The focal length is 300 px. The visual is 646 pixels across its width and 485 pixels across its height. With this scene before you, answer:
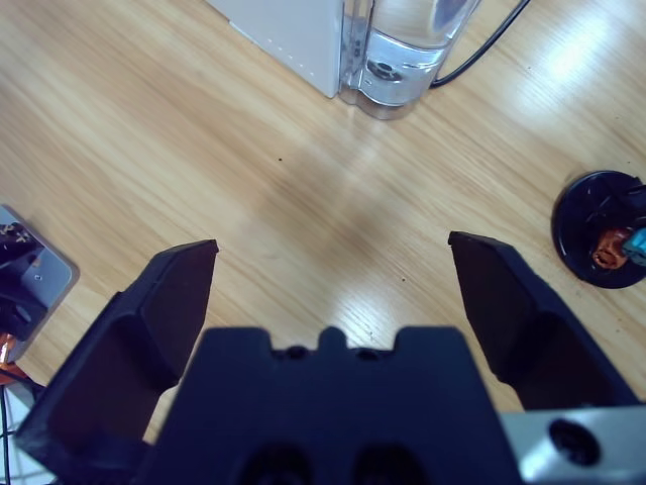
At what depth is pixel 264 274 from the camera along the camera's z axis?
0.28 metres

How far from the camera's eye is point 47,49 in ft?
0.93

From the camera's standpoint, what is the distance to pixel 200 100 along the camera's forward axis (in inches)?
11.12

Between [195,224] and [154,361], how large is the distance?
8.71 inches

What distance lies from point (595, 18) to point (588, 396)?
16.56 inches

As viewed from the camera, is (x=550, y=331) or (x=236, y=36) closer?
(x=550, y=331)

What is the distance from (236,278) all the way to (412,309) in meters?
0.16

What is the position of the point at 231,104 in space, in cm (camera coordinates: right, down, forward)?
(-9.4, -14.4, 28.3)

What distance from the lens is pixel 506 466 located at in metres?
0.04

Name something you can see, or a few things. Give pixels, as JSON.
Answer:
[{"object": "clear water tank", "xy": [405, 46]}]

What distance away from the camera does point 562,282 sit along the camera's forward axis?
280mm

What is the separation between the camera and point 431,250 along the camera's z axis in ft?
0.92

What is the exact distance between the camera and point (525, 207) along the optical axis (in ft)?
0.93

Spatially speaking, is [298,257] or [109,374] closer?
[109,374]

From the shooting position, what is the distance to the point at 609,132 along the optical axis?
0.29 m

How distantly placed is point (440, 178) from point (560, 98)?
0.477ft

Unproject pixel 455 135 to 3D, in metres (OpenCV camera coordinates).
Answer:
(0.118, -0.115, 0.285)
